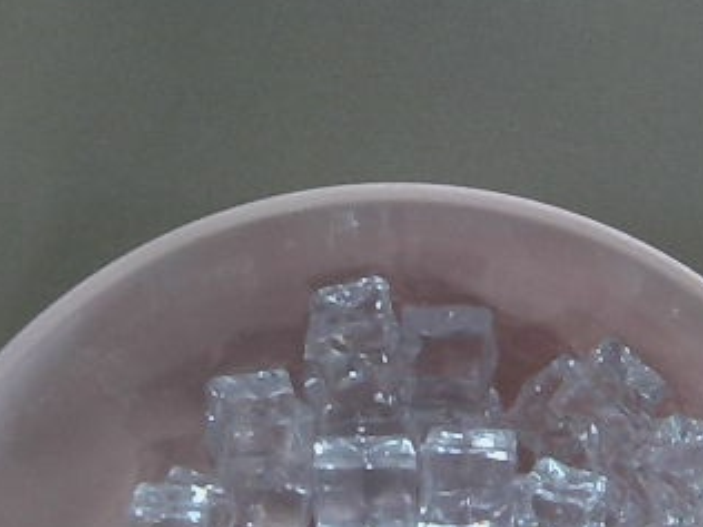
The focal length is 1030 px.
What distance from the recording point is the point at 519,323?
24.2 cm

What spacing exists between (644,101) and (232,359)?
5.40 inches

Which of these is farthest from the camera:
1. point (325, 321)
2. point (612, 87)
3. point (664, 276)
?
point (612, 87)

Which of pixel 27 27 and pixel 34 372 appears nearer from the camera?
pixel 34 372

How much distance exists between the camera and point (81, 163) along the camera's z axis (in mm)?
299

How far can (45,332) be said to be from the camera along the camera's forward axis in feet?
0.65

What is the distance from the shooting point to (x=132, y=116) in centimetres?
29.8

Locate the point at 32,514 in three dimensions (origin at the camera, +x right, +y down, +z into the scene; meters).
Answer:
(-0.069, 0.055, 0.232)

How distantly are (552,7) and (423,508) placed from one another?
0.476 feet

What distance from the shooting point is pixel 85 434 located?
0.772 ft

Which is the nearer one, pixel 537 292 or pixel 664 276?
pixel 664 276

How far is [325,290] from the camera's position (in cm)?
23.5

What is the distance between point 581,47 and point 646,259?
0.12 meters

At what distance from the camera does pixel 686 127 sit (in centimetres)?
28.8

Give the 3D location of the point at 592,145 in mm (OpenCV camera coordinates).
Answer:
(69, -34, 290)

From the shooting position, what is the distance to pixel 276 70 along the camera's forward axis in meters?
0.30

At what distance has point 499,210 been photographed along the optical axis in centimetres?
19.2

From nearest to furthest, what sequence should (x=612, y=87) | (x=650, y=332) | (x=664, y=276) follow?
(x=664, y=276), (x=650, y=332), (x=612, y=87)

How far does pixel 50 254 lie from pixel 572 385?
0.15 m

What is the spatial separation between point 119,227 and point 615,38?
0.499 ft

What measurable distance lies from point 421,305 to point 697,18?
123mm

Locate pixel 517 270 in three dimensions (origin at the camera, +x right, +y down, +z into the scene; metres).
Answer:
(0.035, 0.001, 0.216)

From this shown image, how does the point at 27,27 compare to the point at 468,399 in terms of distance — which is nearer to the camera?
the point at 468,399
